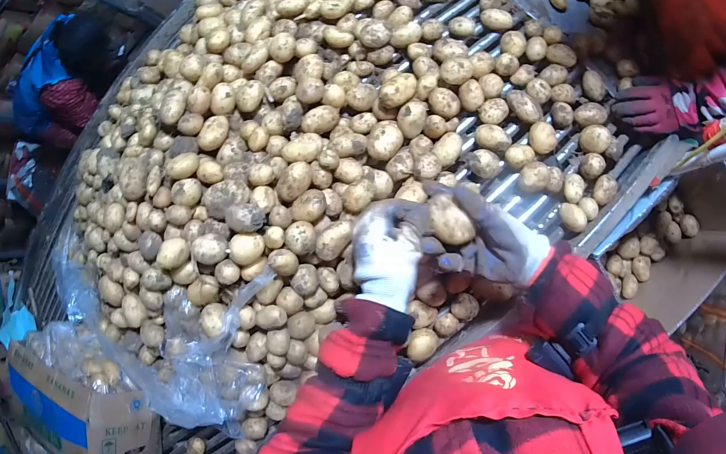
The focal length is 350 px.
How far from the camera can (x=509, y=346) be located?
1.361ft

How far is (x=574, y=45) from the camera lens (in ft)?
1.62

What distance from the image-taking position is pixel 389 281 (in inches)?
14.97

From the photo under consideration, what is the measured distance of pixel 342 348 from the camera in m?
0.36

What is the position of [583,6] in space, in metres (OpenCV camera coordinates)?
(0.464, -0.471, 0.518)

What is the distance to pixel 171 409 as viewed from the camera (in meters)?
0.55

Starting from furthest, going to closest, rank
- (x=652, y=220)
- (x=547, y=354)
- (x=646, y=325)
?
1. (x=652, y=220)
2. (x=547, y=354)
3. (x=646, y=325)

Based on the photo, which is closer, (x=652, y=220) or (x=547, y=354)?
(x=547, y=354)

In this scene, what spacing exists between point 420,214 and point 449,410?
22.4 centimetres

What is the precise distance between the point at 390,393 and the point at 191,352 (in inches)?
13.73

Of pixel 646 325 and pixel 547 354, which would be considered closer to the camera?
pixel 646 325

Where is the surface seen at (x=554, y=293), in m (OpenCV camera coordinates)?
(0.219, 0.073, 0.350)

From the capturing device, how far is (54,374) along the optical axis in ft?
1.72

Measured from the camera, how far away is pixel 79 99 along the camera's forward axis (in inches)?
37.21

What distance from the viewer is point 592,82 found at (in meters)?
0.48

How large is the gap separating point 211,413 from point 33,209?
231.5cm

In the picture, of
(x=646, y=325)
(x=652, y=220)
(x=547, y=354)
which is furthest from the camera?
(x=652, y=220)

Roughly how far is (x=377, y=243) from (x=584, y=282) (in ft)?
0.80

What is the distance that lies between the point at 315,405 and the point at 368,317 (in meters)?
0.12

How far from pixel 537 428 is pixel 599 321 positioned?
190mm

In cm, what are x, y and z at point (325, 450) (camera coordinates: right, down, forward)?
(-4.0, 24.4, 32.6)

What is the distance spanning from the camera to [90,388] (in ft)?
1.70
